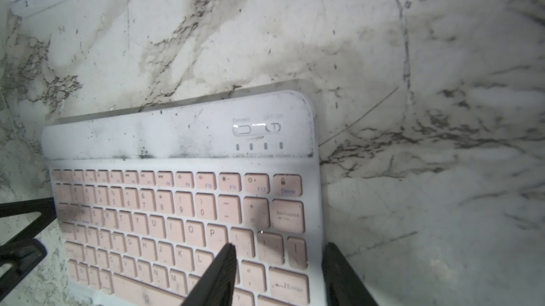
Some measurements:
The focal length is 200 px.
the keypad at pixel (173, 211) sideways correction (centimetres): left by 6.6
